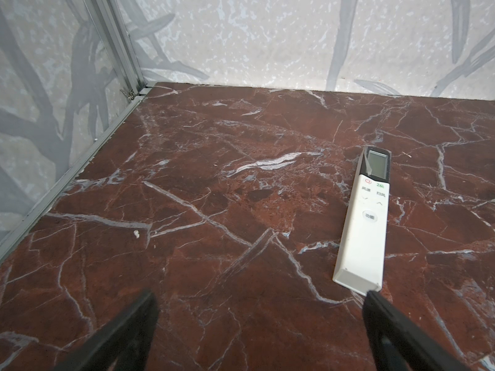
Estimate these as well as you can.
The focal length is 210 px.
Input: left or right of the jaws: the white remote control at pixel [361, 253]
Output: right
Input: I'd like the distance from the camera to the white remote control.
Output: approximately 160 millimetres
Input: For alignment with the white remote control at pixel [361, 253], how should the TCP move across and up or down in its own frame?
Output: right: 79 millimetres / down: 28 millimetres
